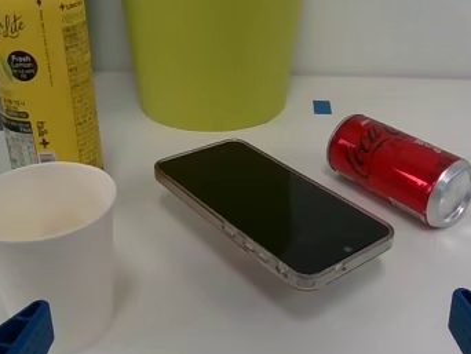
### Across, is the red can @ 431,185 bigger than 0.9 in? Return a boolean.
True

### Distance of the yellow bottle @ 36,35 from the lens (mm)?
Looks like 326 mm.

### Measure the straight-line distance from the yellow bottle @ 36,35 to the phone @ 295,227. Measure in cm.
19.5 cm

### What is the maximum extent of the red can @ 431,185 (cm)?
Around 11.4 cm, longest side.

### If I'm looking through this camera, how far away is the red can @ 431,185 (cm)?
Looks like 36.6 cm.

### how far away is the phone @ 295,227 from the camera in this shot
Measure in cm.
Approximately 32.2 cm.

